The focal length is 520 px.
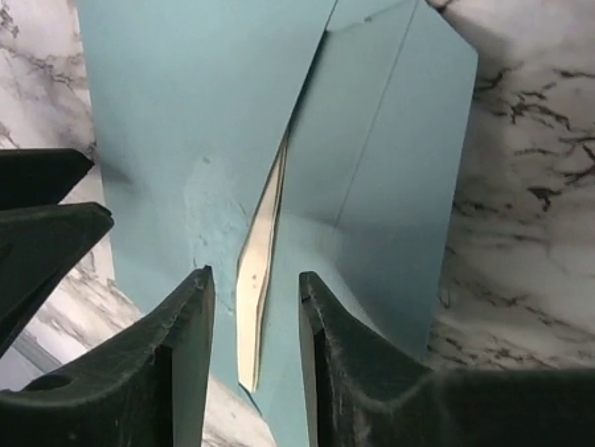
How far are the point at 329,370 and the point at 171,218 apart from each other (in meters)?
0.140

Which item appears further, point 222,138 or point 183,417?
point 222,138

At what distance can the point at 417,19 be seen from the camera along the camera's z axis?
10.3 centimetres

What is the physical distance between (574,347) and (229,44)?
11.4 centimetres

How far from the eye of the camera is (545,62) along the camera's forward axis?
0.093 m

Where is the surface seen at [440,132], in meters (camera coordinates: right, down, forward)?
(0.031, -0.020, 0.113)

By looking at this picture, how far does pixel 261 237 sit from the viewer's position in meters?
0.175

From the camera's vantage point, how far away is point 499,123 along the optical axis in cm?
10.4

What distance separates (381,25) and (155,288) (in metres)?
0.191

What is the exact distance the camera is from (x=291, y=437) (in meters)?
0.251

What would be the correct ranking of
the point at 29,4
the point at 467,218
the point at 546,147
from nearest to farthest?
the point at 546,147 < the point at 467,218 < the point at 29,4

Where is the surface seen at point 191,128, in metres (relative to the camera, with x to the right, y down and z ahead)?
(-0.035, -0.031, 0.168)

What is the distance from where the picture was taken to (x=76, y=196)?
0.866 ft

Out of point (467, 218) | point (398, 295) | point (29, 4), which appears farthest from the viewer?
point (29, 4)

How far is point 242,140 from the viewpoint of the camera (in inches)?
6.11

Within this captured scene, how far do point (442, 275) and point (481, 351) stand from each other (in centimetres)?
2.5

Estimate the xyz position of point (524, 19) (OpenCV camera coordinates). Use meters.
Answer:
(0.040, -0.036, 0.091)

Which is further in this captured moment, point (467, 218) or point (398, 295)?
point (398, 295)

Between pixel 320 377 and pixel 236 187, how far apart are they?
0.291 ft

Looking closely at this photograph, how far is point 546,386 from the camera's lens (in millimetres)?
34

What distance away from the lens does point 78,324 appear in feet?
1.355

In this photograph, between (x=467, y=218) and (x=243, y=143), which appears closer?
(x=467, y=218)

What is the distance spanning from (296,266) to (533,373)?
5.43 inches
